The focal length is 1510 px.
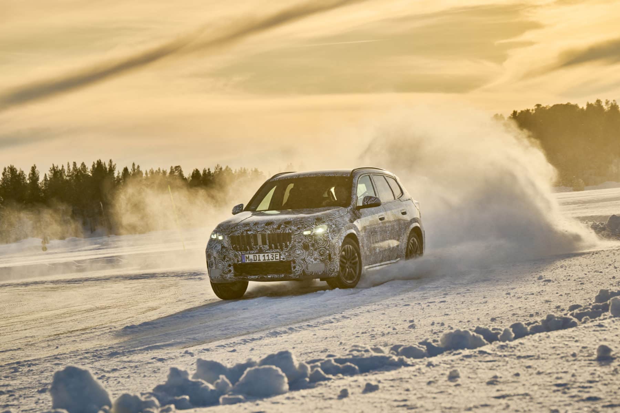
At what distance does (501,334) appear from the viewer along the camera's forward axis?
12.3 meters

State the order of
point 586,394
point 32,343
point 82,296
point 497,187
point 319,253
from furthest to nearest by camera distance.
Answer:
point 497,187
point 82,296
point 319,253
point 32,343
point 586,394

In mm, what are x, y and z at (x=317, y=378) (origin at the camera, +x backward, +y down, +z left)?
(-10180, 1160, -50)

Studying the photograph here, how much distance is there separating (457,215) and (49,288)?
1481cm

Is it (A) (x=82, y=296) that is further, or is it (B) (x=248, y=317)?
(A) (x=82, y=296)

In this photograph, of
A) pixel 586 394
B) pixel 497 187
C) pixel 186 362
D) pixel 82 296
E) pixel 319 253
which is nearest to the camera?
pixel 586 394

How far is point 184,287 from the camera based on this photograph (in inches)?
1028

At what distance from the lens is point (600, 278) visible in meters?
18.8

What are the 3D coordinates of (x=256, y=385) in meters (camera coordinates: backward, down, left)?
(-9.69, 1.15, 0.34)

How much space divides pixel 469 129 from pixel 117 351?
118ft

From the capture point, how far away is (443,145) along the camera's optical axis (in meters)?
49.1

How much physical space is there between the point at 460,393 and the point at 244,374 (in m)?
1.58

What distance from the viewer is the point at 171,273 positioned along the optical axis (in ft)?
108

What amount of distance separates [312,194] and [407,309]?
6115 millimetres

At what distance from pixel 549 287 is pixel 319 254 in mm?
3253

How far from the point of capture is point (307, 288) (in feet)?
73.0

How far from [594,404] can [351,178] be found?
1411 centimetres

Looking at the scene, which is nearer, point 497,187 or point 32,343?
point 32,343

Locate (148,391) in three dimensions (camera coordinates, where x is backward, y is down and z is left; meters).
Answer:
(-10.00, 1.23, 1.07)

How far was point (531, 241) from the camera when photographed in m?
31.9

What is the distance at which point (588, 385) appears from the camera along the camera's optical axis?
909cm

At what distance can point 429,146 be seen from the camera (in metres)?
49.9

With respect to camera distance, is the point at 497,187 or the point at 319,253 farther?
the point at 497,187
